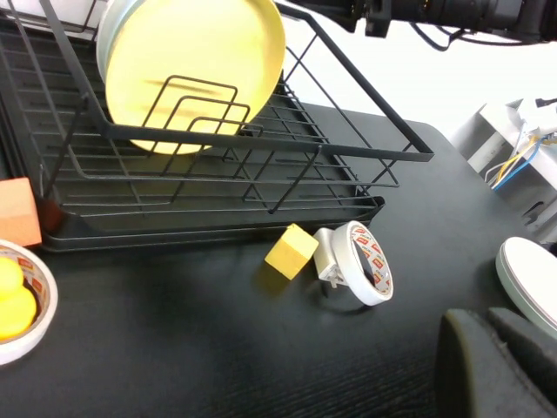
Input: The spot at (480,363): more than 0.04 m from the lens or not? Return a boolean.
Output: True
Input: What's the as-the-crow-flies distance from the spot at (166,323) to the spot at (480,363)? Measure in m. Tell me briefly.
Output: About 0.365 m, straight-line.
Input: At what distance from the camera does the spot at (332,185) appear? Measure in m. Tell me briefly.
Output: About 0.735 m.
